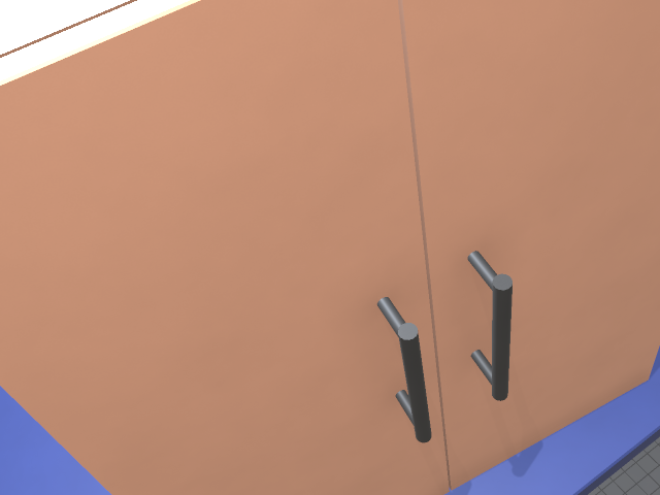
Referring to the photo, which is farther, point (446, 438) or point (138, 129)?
point (446, 438)

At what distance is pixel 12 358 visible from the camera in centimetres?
35.8

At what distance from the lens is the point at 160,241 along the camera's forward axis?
349 millimetres

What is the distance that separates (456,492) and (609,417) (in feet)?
0.529

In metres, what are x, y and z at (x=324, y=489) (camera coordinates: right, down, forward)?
(-0.004, 0.181, 0.607)

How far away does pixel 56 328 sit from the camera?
1.173 ft

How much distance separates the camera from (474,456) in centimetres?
70.2

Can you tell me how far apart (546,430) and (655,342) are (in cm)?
12.5

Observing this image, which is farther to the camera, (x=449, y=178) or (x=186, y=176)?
(x=449, y=178)

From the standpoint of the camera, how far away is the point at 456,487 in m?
0.735

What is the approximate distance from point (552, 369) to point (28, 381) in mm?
419

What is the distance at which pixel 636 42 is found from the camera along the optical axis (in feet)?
1.323

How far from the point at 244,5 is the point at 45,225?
0.376 feet

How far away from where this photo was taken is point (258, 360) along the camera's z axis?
0.447 meters

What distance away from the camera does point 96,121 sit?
0.960ft

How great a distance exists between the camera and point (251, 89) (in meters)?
0.314

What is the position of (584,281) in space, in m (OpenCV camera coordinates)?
(0.176, 0.023, 0.562)

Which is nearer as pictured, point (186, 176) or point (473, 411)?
point (186, 176)

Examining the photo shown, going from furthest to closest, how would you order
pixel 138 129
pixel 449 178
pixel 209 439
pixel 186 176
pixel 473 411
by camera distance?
1. pixel 473 411
2. pixel 209 439
3. pixel 449 178
4. pixel 186 176
5. pixel 138 129

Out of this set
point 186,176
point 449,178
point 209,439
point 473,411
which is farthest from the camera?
point 473,411

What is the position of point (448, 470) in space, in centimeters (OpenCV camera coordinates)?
(10.3, 19.4, 70.4)

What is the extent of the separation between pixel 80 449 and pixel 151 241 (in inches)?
5.81

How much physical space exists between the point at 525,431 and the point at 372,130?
44.2 cm
